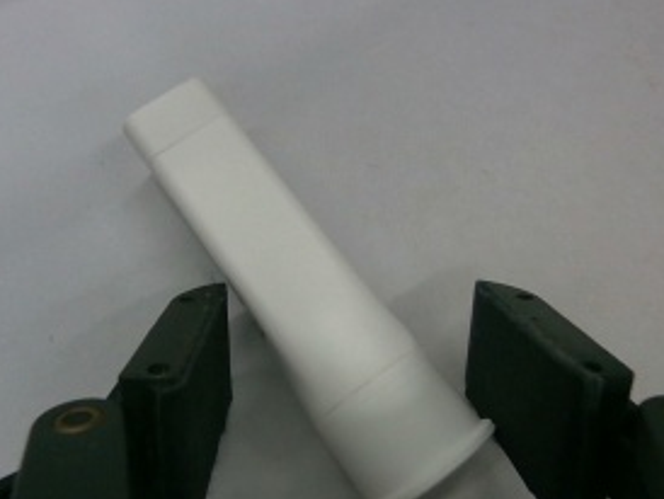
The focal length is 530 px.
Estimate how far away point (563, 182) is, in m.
0.123
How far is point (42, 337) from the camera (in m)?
0.108
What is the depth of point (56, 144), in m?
0.123
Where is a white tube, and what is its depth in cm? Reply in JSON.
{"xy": [401, 427], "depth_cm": 8.1}
